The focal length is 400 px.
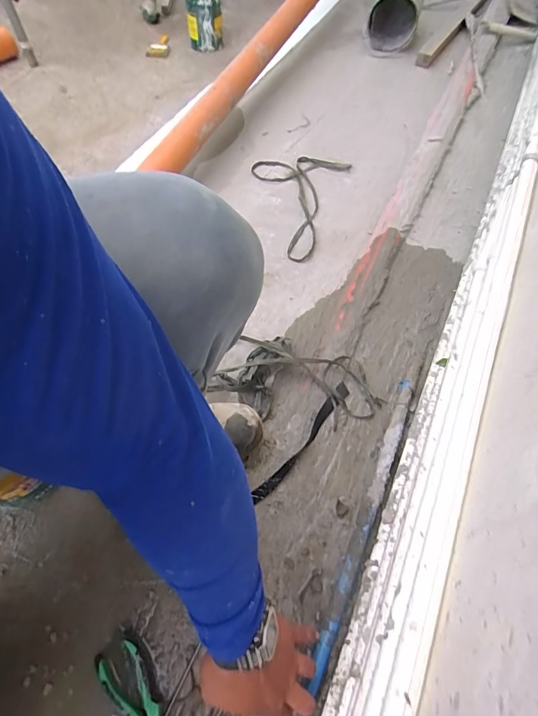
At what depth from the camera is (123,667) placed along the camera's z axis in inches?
21.71

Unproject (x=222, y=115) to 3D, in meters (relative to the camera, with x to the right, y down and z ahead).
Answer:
(-0.131, -0.673, 1.088)

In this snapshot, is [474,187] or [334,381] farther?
[474,187]

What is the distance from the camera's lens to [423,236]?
989 mm

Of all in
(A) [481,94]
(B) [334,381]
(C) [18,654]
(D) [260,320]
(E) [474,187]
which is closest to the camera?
(C) [18,654]

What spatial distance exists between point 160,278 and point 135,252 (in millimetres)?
25

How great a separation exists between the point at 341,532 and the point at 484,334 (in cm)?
37.0

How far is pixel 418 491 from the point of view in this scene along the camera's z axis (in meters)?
0.487

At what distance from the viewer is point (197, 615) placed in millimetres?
351

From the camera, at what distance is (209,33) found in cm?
176.2

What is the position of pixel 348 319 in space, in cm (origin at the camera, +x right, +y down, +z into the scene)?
(16.4, -8.3, 84.3)

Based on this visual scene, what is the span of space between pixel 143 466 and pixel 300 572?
48.0cm

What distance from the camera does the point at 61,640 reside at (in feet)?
1.873

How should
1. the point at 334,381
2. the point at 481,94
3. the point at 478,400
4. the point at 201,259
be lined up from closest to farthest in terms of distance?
the point at 201,259 < the point at 478,400 < the point at 334,381 < the point at 481,94

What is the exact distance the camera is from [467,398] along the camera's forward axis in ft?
1.612

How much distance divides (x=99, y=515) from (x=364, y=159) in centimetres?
106.8

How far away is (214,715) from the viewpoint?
0.536m

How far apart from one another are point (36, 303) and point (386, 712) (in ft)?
1.328

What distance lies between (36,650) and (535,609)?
640 millimetres

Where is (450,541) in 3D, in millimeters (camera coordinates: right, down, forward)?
(171, 174, 390)

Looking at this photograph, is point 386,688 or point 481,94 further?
point 481,94

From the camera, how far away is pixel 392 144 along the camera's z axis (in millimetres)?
1137

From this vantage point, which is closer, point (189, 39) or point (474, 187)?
point (474, 187)
